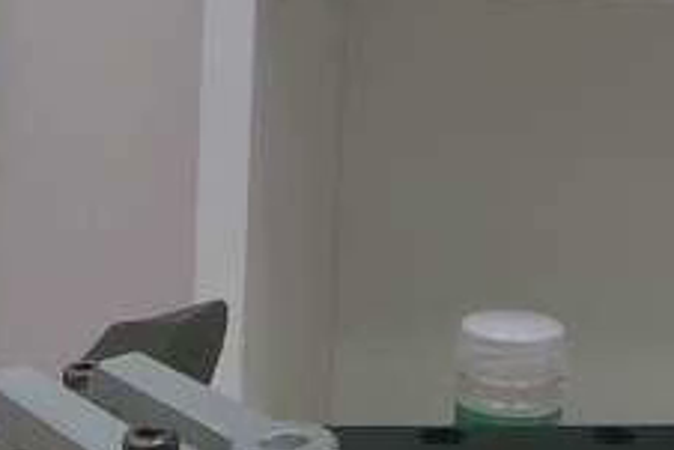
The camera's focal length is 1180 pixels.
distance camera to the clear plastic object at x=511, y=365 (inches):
16.7
